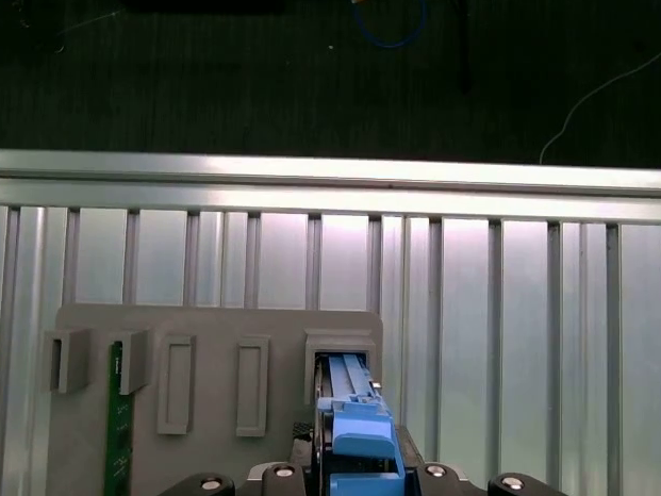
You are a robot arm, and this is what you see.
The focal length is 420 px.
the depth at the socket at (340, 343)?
around 0.237 meters
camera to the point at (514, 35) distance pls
around 1.141 meters
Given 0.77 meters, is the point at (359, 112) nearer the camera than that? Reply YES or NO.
NO
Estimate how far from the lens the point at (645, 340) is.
around 0.276 meters
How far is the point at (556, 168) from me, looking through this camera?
around 0.279 meters
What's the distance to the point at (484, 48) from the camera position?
around 1.138 meters
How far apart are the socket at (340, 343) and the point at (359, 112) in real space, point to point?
around 0.989 meters
